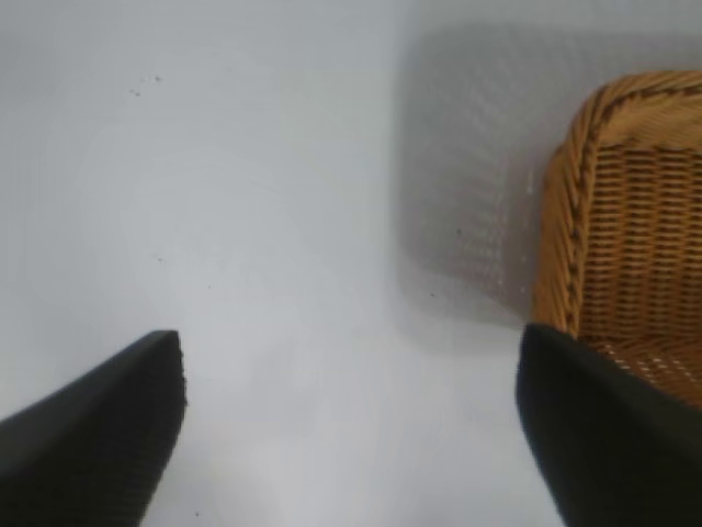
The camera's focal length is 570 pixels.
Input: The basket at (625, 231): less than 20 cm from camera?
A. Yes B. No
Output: B
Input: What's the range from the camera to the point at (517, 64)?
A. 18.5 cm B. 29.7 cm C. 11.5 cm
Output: B
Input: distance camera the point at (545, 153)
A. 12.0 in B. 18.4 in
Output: A
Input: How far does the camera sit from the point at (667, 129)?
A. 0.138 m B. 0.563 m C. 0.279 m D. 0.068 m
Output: C
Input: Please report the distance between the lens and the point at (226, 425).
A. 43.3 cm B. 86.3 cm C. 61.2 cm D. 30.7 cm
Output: D
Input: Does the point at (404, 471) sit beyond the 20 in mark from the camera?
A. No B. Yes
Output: A
